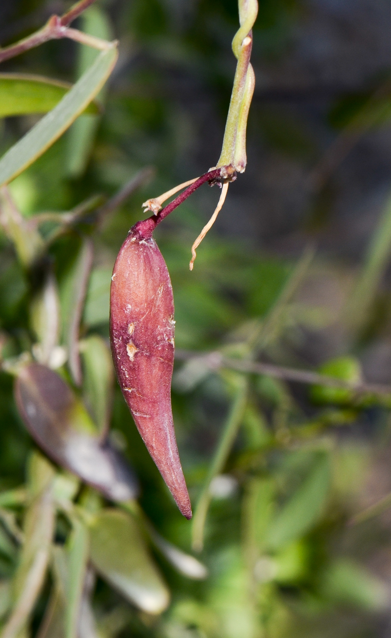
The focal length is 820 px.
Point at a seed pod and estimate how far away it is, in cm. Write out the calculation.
Pixel: (146, 350)
Opposite edges: (130, 230), (186, 516)
Size in the image = √((186 − 130)² + (516 − 230)²) = 291 px
Actual size ≈ 4.8 cm
Depth = focal length × actual size ÷ size in the image = 820 × 4.8 ÷ 291 = 13.5 cm
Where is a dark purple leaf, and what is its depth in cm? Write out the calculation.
Pixel: (69, 433)
Opposite edges: (19, 372), (127, 498)
Size in the image = √((127 − 19)² + (498 − 372)²) = 166 px
Actual size ≈ 3.6 cm
Depth = focal length × actual size ÷ size in the image = 820 × 3.6 ÷ 166 = 17.8 cm
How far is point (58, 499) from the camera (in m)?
0.189
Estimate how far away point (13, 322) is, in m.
0.206
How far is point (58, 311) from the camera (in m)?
0.187
